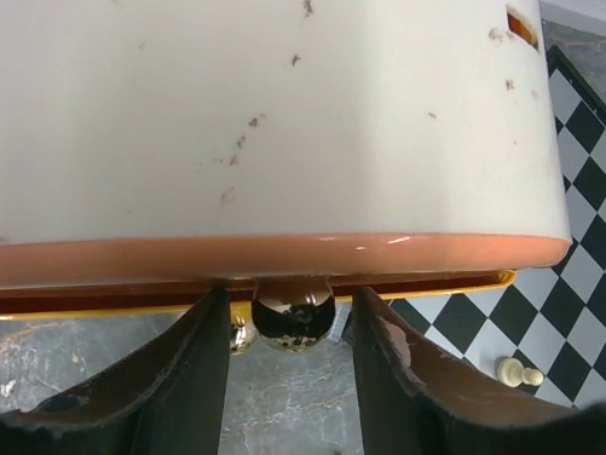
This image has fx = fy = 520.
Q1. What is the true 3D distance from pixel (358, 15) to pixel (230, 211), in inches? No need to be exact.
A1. 2

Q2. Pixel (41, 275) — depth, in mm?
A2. 101

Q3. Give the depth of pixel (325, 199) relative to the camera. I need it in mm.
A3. 99

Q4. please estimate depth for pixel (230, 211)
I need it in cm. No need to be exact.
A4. 9

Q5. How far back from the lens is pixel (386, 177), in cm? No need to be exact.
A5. 10

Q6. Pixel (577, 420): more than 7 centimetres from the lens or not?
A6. No.

